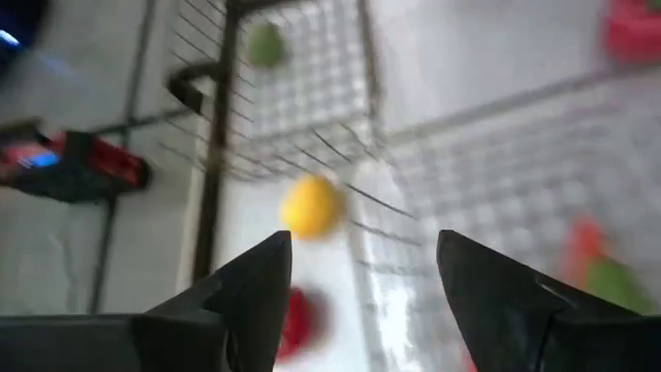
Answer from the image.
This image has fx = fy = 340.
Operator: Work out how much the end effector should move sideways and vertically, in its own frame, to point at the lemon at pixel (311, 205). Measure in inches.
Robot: left 1 in / down 3 in
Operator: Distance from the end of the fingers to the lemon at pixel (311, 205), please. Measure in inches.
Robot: 9 in
